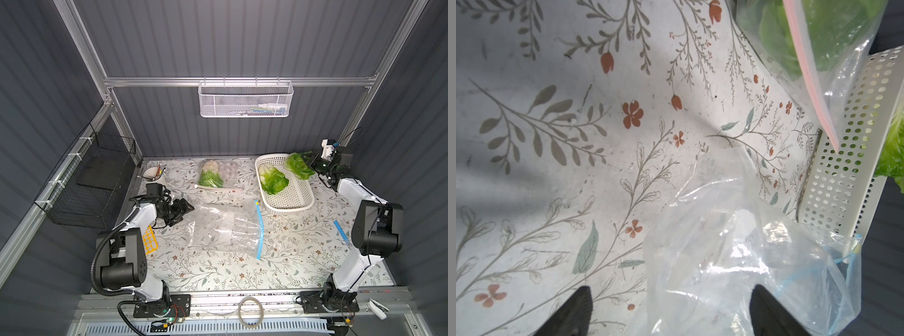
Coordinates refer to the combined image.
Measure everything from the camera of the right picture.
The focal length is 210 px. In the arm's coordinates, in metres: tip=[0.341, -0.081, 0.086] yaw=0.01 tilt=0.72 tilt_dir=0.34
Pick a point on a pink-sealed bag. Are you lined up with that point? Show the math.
Pink-sealed bag: pixel (820, 34)
Going straight down, the gripper lands at: (608, 235)
Offset right in the image: about 0.125 m
Offset up in the image: about 0.126 m
Image right, in the arm's axes = (cos(yaw), sin(yaw)) = (cos(0.01), sin(0.01)) = (1.000, 0.010)
Image up, in the arm's axes = (-sin(yaw), cos(yaw)) = (-0.010, 1.000)
Move = offset right * image right + offset up * image up = 0.125 * (1.000, 0.010) + 0.126 * (-0.010, 1.000) = (0.124, 0.127) m
New position = tip + move = (0.341, -0.081) + (0.124, 0.127) = (0.465, 0.046) m
Distance to move = sqrt(0.124^2 + 0.127^2) = 0.177 m
Lined up (within 0.02 m)? 0.177 >= 0.02, so no
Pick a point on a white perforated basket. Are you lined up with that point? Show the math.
White perforated basket: pixel (847, 148)
Going straight down, the gripper lands at: (608, 235)
Offset right in the image: about 0.375 m
Offset up in the image: about 0.034 m
Image right, in the arm's axes = (cos(yaw), sin(yaw)) = (cos(0.01), sin(0.01)) = (1.000, 0.010)
Image up, in the arm's axes = (-sin(yaw), cos(yaw)) = (-0.010, 1.000)
Move = offset right * image right + offset up * image up = 0.375 * (1.000, 0.010) + 0.034 * (-0.010, 1.000) = (0.375, 0.038) m
New position = tip + move = (0.341, -0.081) + (0.375, 0.038) = (0.716, -0.043) m
Distance to move = sqrt(0.375^2 + 0.038^2) = 0.377 m
Lined up (within 0.02 m)? 0.377 >= 0.02, so no
